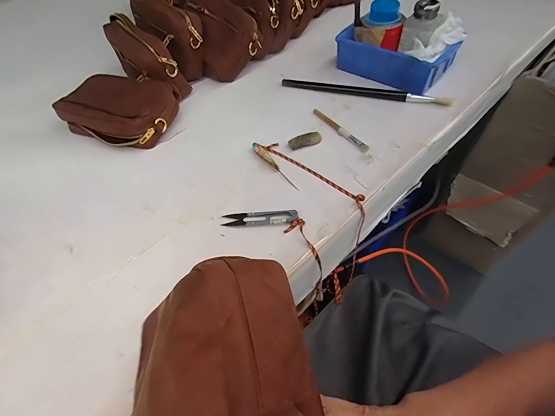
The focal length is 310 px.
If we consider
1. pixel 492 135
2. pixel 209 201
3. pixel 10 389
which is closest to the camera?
pixel 10 389

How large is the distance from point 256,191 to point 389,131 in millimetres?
233

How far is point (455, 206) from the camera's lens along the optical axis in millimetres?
974

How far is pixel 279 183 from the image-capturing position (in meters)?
0.45

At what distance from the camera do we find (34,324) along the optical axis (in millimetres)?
353

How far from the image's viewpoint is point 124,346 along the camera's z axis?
1.090 ft

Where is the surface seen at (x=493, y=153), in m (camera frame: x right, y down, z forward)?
(0.559, -0.141, 0.807)

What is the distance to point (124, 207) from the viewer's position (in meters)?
0.44

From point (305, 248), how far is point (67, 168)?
389mm

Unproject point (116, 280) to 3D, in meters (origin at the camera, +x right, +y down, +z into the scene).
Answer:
(-0.195, 0.089, 0.378)

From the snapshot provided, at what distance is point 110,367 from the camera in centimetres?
32.1

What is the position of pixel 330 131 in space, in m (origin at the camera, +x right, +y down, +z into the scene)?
(0.086, -0.125, 0.511)

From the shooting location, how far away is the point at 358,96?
560 millimetres

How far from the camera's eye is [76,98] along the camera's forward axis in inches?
22.31

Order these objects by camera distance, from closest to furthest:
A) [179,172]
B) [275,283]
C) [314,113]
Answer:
1. [275,283]
2. [179,172]
3. [314,113]

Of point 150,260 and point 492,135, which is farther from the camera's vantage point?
point 492,135

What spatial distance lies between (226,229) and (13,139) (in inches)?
16.54

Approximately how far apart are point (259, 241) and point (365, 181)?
0.17 meters

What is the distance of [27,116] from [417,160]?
2.224 feet

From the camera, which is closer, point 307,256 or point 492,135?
point 307,256

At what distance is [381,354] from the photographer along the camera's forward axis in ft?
1.54

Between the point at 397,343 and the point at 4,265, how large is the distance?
0.55 metres
